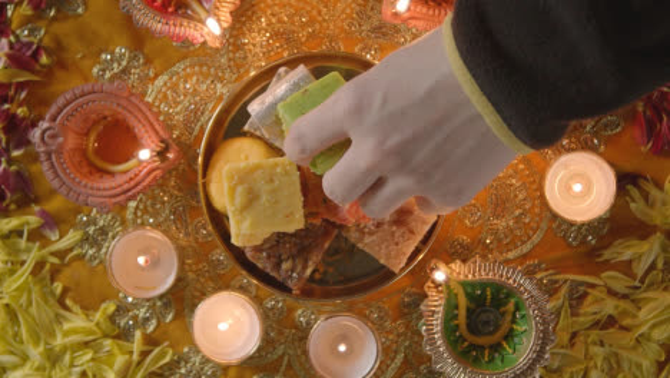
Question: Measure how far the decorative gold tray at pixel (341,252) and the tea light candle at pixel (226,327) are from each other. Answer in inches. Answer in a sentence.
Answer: The distance separating the decorative gold tray at pixel (341,252) and the tea light candle at pixel (226,327) is roughly 3.0 inches.

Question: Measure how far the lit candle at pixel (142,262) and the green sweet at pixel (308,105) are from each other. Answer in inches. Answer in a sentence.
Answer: The distance separating the lit candle at pixel (142,262) and the green sweet at pixel (308,105) is roughly 5.2 inches.

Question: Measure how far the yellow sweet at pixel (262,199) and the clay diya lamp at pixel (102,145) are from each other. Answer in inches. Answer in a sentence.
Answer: The distance separating the yellow sweet at pixel (262,199) and the clay diya lamp at pixel (102,145) is roughly 4.2 inches.

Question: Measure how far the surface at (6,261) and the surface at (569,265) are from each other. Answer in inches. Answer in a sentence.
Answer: The distance separating the surface at (6,261) and the surface at (569,265) is roughly 12.7 inches.

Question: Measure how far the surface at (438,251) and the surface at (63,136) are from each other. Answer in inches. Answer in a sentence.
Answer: The distance separating the surface at (438,251) and the surface at (63,136) is roughly 8.4 inches.

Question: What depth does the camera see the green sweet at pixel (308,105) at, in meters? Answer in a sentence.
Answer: Relative to the camera, the green sweet at pixel (308,105) sits at a depth of 0.316 meters.

